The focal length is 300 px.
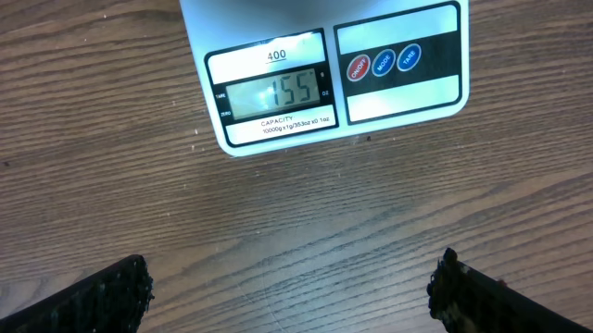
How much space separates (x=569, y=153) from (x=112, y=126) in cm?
30.2

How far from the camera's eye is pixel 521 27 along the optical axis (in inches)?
7.13

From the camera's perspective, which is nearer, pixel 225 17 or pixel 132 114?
pixel 225 17

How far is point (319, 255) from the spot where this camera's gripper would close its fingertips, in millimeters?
124

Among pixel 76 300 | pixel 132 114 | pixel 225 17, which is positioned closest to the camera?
pixel 76 300

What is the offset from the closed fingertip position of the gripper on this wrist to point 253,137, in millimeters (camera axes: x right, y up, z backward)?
(-26, 52, -87)

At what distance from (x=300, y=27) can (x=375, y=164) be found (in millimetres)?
97

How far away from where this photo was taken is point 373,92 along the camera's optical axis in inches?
6.86

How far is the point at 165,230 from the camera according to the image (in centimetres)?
21.2

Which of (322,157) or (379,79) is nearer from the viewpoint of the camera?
(379,79)

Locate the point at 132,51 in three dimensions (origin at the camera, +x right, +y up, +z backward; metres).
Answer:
(-0.104, 0.073, -0.187)

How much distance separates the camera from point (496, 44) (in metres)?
0.183

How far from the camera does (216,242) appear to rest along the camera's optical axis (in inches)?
8.40

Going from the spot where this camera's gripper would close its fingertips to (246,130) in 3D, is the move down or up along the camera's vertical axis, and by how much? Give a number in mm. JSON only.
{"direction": "up", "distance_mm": 55}

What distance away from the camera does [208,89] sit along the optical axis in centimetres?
17.3

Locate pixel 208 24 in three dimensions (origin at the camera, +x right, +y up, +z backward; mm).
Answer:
(-48, 77, -162)

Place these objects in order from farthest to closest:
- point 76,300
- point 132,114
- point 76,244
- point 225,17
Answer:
1. point 76,244
2. point 132,114
3. point 225,17
4. point 76,300

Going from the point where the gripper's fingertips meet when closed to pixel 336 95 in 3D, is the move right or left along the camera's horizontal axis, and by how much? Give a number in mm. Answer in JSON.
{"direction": "right", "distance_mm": 23}

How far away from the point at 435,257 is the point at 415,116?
0.105 meters

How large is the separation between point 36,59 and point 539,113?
32.3 cm

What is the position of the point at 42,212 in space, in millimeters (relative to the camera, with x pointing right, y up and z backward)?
(-181, -32, -210)

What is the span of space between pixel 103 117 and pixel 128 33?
0.056 meters

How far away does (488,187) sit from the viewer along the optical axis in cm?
20.3

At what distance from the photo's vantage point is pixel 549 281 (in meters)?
0.217

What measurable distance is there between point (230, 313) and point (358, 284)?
98mm

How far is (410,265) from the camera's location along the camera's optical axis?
0.707ft

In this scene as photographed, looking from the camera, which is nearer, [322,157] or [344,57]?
[344,57]
